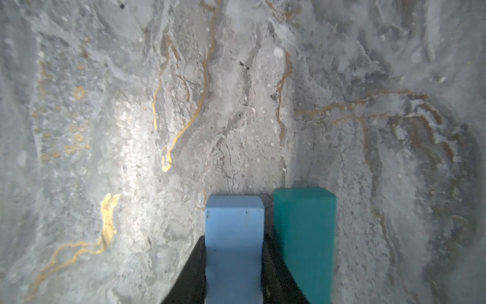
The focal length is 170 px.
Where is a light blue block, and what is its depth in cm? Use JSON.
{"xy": [235, 214], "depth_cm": 7.7}
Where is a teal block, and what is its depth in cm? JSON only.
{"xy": [304, 213], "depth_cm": 8.2}
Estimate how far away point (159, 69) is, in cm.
8.0
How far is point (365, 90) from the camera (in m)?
0.09
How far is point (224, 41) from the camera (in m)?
0.08
